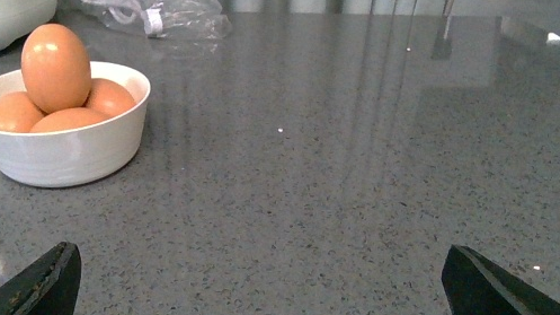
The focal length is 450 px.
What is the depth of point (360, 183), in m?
0.293
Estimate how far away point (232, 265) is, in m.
0.228
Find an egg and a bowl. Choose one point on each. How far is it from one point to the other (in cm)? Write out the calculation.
Egg: at (55, 60), depth ≈ 27.7 cm
Bowl: at (71, 157), depth ≈ 26.3 cm
Difference in the image plane ≈ 6.2 cm
Depth difference = 27.7 - 26.3 = 1.4 cm
Total distance = sqrt(difference in the image plane^2 + depth difference^2) = sqrt(6.2^2 + 1.4^2) = 6.4 cm
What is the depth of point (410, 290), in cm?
21.6
